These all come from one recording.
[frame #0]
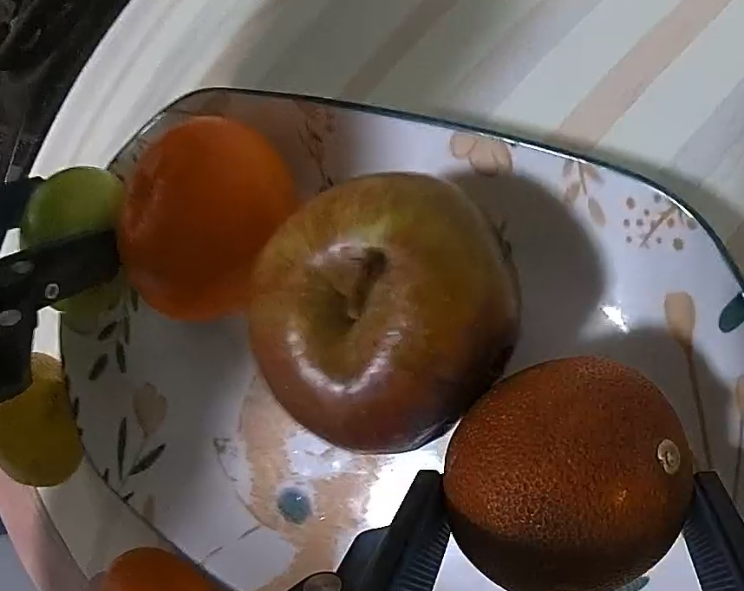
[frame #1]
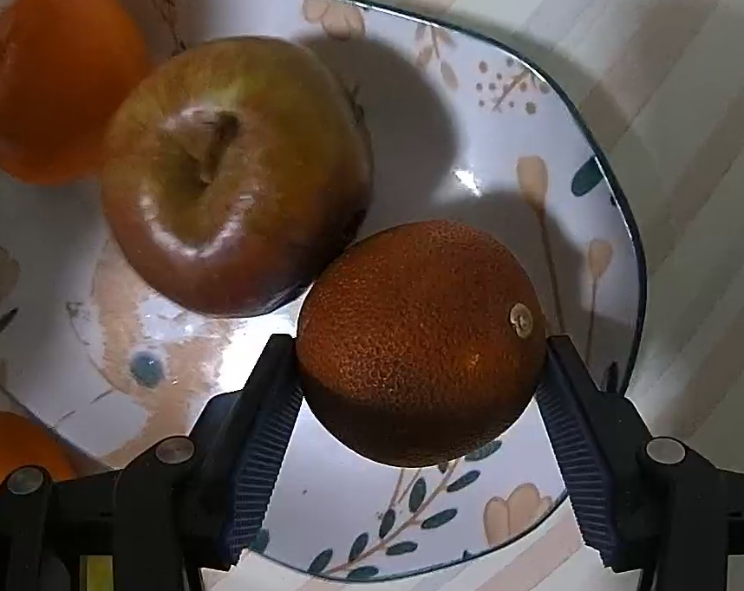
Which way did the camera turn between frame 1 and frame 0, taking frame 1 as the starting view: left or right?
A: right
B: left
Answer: B
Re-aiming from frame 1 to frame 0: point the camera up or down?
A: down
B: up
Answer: B
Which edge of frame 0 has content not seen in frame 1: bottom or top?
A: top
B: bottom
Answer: A
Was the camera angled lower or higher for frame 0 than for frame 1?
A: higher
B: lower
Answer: A
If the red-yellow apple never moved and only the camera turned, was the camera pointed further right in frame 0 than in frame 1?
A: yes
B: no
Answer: B
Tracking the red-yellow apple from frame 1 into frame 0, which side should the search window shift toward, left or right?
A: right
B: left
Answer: A
